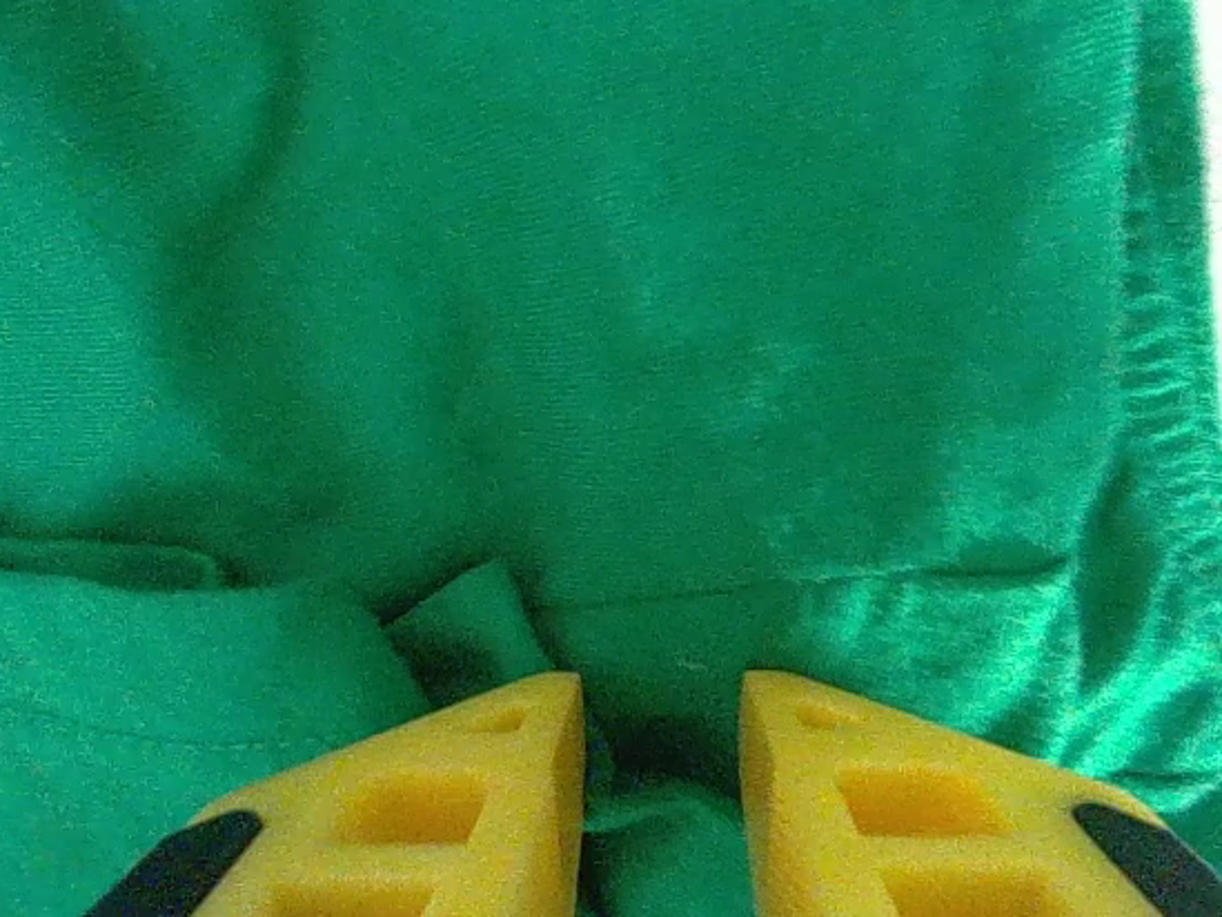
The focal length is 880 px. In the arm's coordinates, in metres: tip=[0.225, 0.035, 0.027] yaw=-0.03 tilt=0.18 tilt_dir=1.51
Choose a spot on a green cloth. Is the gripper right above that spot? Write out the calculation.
Green cloth: pixel (639, 272)
Where the gripper would land: (659, 688)
Error right in the image ≈ -0.001 m
Error up in the image ≈ 0.046 m
Image right, in the arm's axes = (cos(yaw), sin(yaw)) = (cos(-0.03), sin(-0.03)) = (1.000, -0.030)
Image up, in the arm's axes = (-sin(yaw), cos(yaw)) = (0.030, 1.000)
Move = error right * image right + error up * image up = -0.001 * (1.000, -0.030) + 0.046 * (0.030, 1.000) = (0.000, 0.046) m
New position = tip + move = (0.225, 0.035) + (0.000, 0.046) = (0.225, 0.081) m
Length of the move = sqrt(0.000^2 + 0.046^2) = 0.046 m
Lined up (within 0.02 m)? 0.046 >= 0.02, so no
